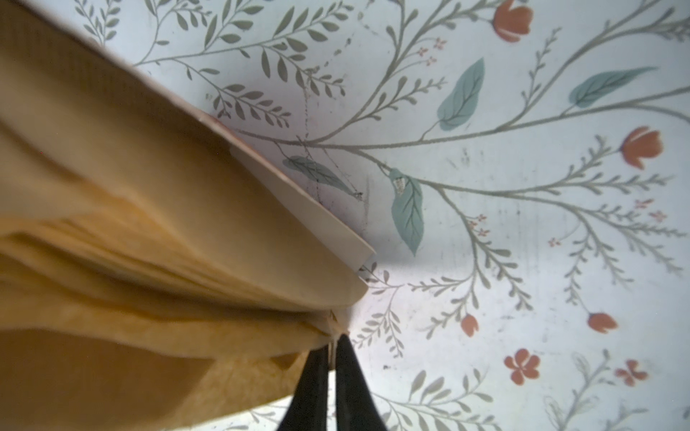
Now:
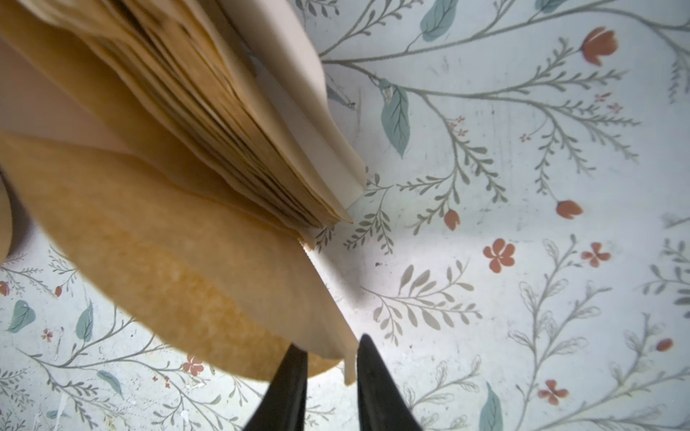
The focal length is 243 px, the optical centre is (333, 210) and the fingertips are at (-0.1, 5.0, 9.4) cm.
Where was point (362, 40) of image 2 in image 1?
[370, 125]
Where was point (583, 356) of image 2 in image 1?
out of view
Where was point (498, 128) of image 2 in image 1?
[524, 230]
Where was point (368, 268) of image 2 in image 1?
[375, 371]
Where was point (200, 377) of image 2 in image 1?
out of view
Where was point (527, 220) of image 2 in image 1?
[554, 331]
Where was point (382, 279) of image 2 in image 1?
[390, 383]
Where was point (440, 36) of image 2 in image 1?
[460, 126]
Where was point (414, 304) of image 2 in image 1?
[426, 411]
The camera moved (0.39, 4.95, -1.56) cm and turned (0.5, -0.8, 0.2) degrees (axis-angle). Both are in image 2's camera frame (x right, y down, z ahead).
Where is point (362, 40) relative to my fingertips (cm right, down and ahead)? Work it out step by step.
Same point in image 1: (370, 125)
Lens distortion: small
With the camera's turn undone = (370, 125) rotated by (-0.5, 0.8, -0.2) degrees = (373, 127)
Disparity in y = 127 − 40 = 87 px
Pixels from centre = 127 − 210 = -83 px
Depth = (focal length × move down − pixels from centre × move ahead) ÷ disparity = (243 × 4.95 − (-83) × (-1.56)) ÷ 87 = (1202.85 − 129.48) ÷ 87 = 1073.37 ÷ 87 = 12.3 cm
Right of the camera ≈ 1.5 cm
Down from the camera ≈ -8.1 cm
Offset = (right, down, depth) − fingertips = (1.5, -8.1, 12.3) − (-0.1, 5.0, 9.4) = (1.6, -13.1, 2.9) cm
Between the fingers? no
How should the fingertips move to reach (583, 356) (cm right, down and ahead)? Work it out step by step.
Same point in image 1: out of view, so can't triangulate
Depth by eye ≈ 13.2 cm
Right of the camera ≈ 13.7 cm
Down from the camera ≈ 7.5 cm
Offset = (right, down, depth) − fingertips = (13.7, 7.5, 13.2) − (-0.1, 5.0, 9.4) = (13.8, 2.5, 3.8) cm
Between the fingers? no
